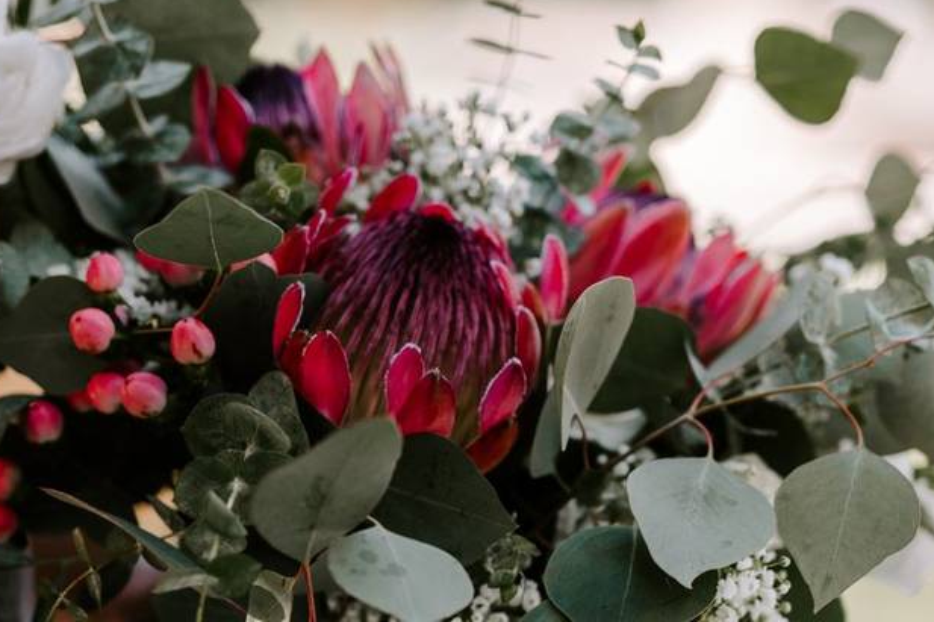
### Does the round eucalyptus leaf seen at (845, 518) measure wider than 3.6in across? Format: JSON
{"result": false}

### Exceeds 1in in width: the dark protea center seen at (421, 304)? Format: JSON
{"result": true}

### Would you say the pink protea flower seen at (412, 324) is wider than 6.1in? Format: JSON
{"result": false}

